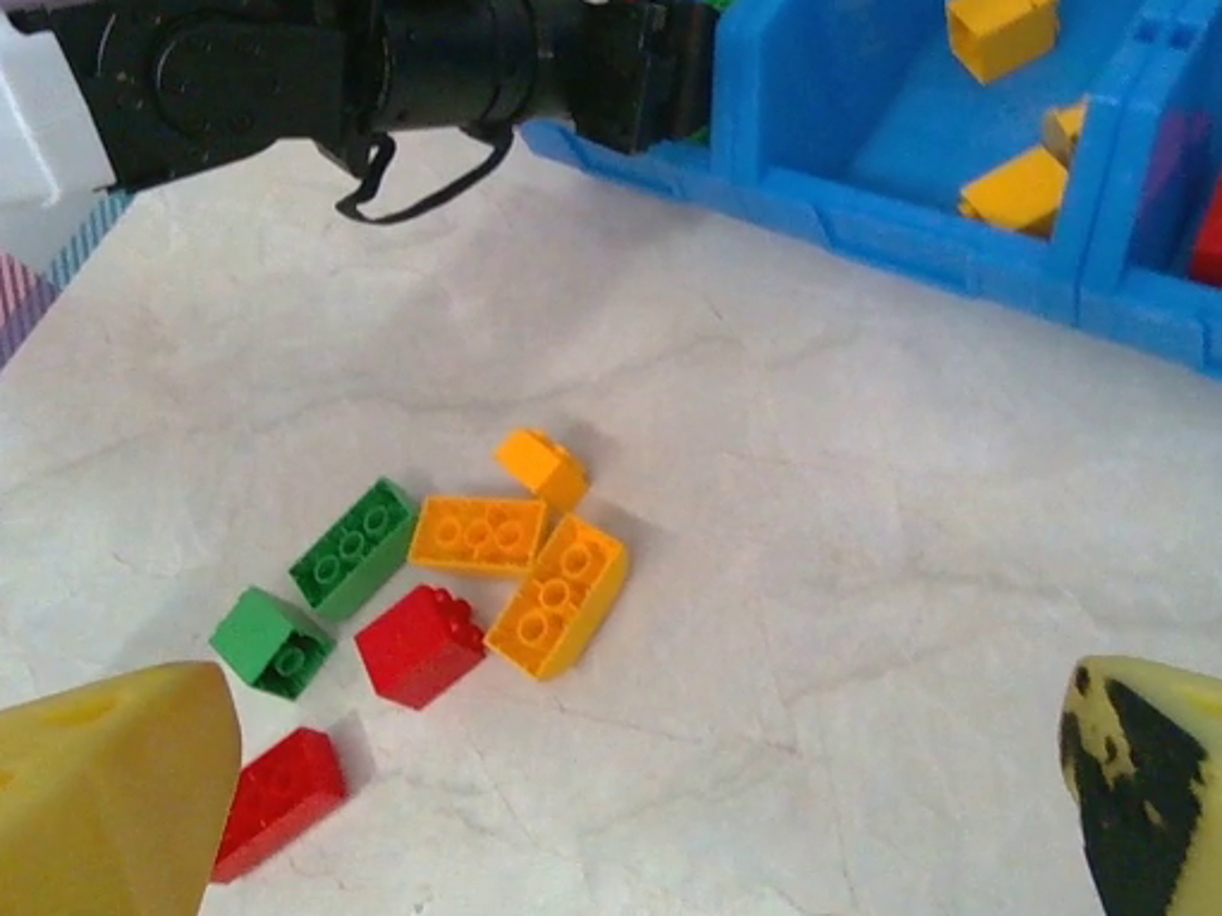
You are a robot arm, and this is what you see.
Measure the width of the small red lego at 422,644 from the image. [cm] No need to be exact. Reply in plain English.
Roughly 5 cm.
How distant is the green lego at 364,548 from the small red lego at 422,644? [cm] No need to be exact. Reply in plain English.
I'd say 7 cm.
Compute the real length of the green lego at 364,548. [cm] No need to be exact. Reply in plain English.
close to 7 cm
Ignore everything else; how wide is the green lego at 364,548? [cm] No need to be exact. Reply in plain English.
4 cm wide.
